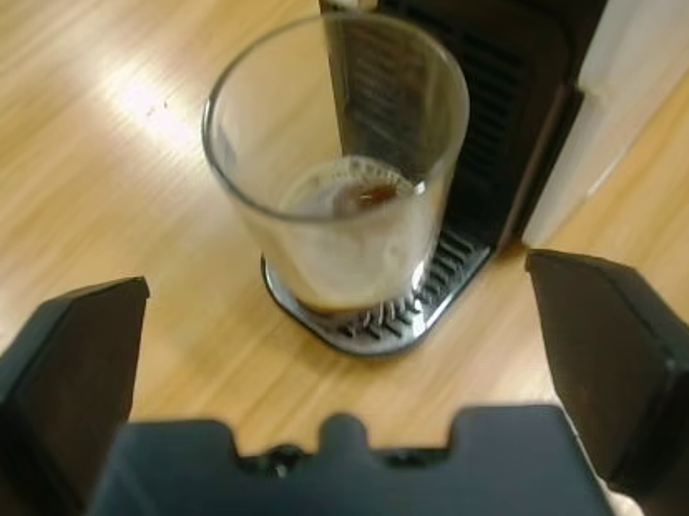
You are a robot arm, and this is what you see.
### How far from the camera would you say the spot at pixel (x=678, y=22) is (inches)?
6.2 inches.

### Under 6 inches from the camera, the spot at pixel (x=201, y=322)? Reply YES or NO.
NO.

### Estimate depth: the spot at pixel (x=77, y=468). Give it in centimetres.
8.0 centimetres.

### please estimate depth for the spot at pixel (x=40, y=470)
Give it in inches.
2.9 inches.

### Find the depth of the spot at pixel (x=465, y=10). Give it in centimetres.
13.4 centimetres.

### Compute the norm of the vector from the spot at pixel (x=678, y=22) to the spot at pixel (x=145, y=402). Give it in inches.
9.3 inches.

